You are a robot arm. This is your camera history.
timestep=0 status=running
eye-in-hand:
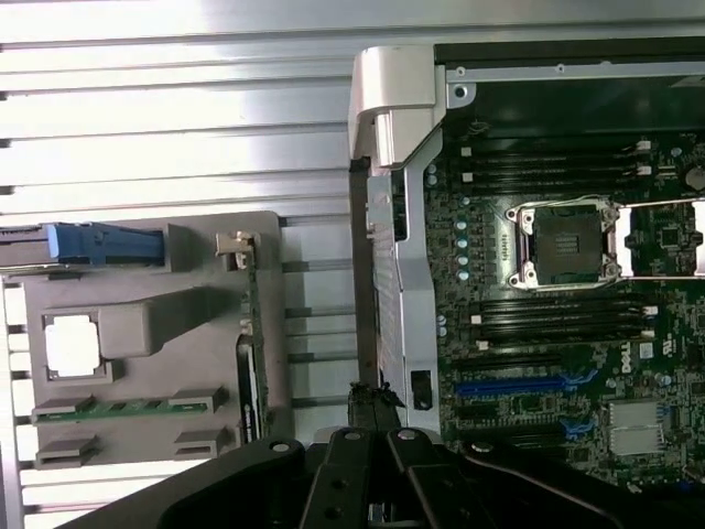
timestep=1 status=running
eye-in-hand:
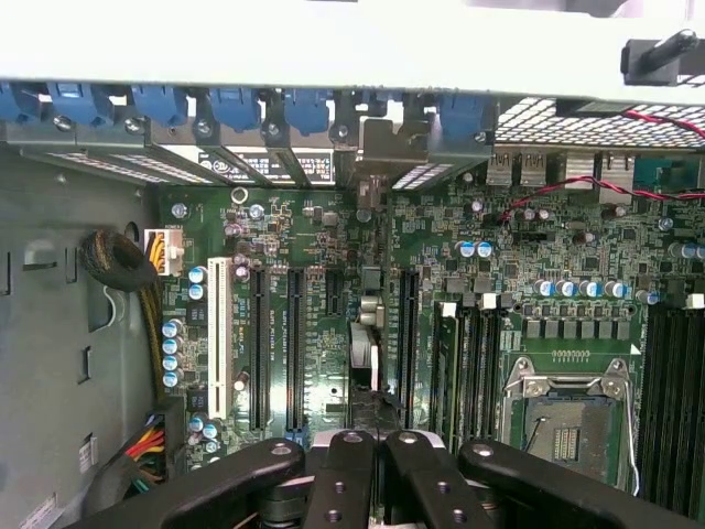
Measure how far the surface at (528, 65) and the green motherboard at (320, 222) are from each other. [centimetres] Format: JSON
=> {"estimate_cm": 16.1}
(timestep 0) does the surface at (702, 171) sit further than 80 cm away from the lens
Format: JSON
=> {"estimate": false}
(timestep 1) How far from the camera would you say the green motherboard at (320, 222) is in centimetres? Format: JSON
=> {"estimate_cm": 23.8}
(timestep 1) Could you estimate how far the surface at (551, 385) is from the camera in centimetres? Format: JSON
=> {"estimate_cm": 24.5}
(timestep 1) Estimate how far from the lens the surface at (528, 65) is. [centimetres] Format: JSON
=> {"estimate_cm": 8.7}
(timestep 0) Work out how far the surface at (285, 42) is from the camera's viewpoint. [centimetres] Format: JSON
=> {"estimate_cm": 37.0}
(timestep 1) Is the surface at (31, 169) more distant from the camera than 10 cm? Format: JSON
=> {"estimate": true}
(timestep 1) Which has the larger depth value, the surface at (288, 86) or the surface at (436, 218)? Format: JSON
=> {"estimate": "surface at (436, 218)"}
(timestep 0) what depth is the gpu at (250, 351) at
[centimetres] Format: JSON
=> {"estimate_cm": 29.7}
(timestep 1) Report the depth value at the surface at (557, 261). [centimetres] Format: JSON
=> {"estimate_cm": 24.3}
